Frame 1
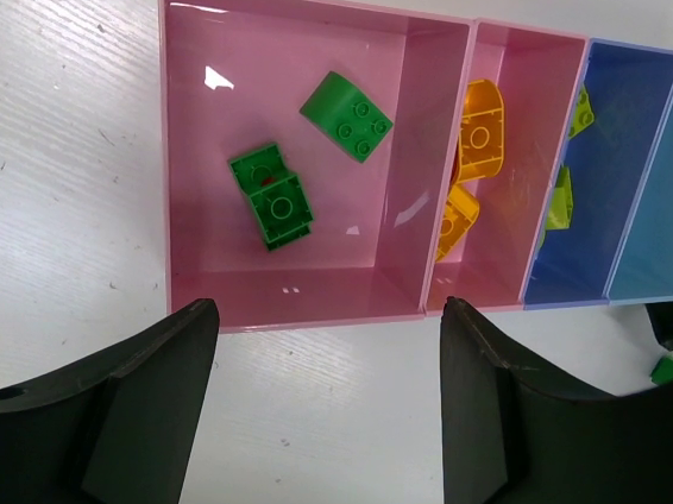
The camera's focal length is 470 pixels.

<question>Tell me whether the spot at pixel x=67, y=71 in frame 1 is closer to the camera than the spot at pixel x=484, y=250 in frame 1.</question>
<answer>yes</answer>
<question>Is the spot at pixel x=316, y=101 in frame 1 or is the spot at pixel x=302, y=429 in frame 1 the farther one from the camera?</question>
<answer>spot at pixel x=302, y=429 in frame 1</answer>
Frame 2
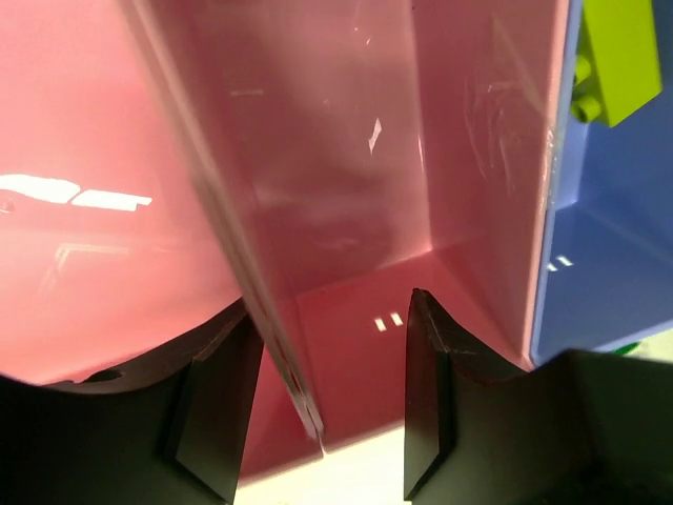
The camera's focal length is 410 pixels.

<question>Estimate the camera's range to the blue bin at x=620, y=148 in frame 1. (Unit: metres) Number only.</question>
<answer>0.322</answer>
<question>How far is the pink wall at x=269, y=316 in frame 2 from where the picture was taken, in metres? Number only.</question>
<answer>0.100</answer>
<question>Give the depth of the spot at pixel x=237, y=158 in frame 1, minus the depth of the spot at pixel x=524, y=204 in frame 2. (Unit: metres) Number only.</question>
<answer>0.166</answer>
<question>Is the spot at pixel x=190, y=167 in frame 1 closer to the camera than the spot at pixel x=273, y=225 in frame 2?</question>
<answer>no</answer>
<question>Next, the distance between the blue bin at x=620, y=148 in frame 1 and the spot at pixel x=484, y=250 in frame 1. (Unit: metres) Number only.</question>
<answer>0.113</answer>
